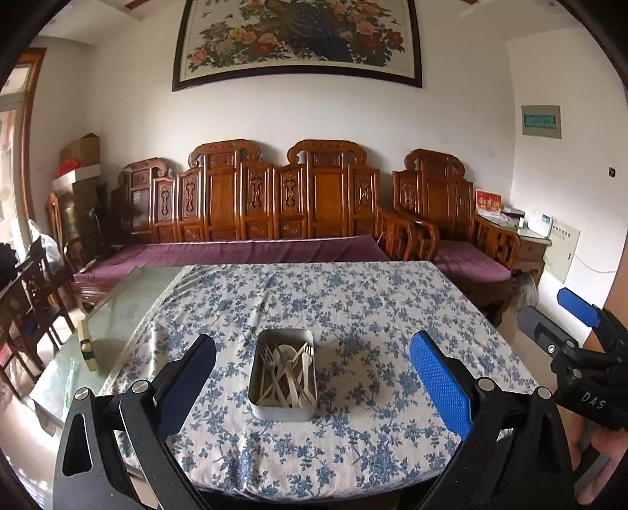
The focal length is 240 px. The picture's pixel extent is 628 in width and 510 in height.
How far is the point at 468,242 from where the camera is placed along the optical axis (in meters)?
1.56

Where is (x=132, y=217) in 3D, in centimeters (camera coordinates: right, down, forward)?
(-143.1, -38.8, 148.0)

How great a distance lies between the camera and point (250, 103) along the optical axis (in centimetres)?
131.2

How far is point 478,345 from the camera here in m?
0.52

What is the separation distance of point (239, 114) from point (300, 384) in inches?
64.01

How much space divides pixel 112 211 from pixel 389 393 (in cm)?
218.4

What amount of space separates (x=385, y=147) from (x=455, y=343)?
1.39 m

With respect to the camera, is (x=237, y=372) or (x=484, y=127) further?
(x=484, y=127)

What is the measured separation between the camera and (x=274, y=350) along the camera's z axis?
50.2 centimetres

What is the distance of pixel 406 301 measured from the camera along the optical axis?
726mm

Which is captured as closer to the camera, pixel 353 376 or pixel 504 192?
pixel 353 376

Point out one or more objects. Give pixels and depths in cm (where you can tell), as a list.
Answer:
- framed flower painting (298,39)
- tabletop (353,298): 74.2 cm
- carved wooden sofa (275,204): 151.5 cm
- metal tin (283,377): 45.1 cm

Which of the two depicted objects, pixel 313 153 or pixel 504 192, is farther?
pixel 504 192

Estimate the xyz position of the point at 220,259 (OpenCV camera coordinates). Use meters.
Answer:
(-0.513, -0.044, 1.266)

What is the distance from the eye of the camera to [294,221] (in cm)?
154.7

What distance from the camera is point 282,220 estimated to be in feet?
5.06

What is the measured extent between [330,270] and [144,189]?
5.126 ft

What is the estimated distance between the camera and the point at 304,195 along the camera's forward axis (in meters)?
1.51
